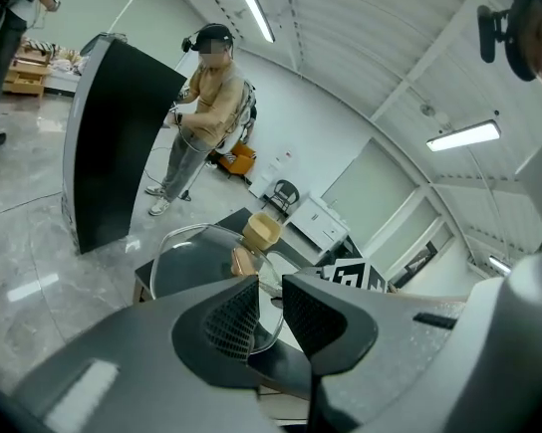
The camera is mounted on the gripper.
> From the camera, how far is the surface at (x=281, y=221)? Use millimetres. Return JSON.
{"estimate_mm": 3014}
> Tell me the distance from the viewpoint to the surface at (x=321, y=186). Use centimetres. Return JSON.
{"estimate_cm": 309.6}
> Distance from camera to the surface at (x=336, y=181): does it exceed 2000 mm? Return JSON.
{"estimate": true}
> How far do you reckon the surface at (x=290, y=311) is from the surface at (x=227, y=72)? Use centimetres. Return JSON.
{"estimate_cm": 119.3}
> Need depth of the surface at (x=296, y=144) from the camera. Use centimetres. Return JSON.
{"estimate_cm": 301.1}
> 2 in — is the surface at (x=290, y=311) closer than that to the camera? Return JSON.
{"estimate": false}
